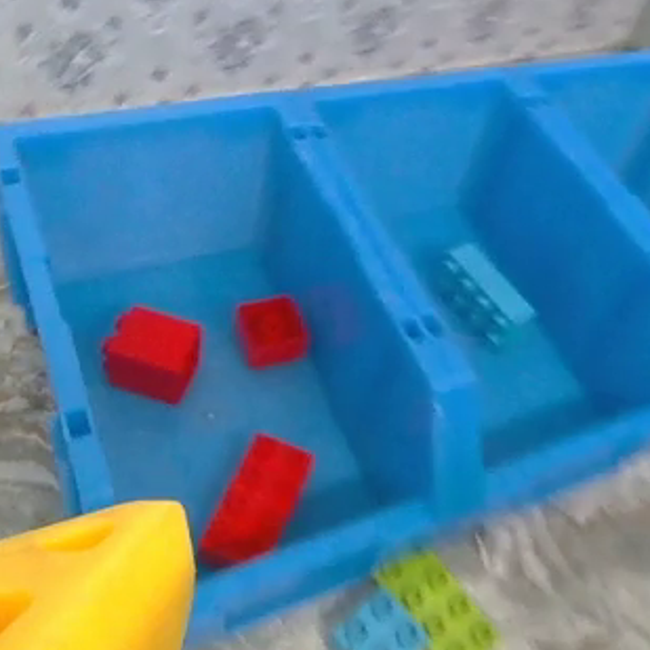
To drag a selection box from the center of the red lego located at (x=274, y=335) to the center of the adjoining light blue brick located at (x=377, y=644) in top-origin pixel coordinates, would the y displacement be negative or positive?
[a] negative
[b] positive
b
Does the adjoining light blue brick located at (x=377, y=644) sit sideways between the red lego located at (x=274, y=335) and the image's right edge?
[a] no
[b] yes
b
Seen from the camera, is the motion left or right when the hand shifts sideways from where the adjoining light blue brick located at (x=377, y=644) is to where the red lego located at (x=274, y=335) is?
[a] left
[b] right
a
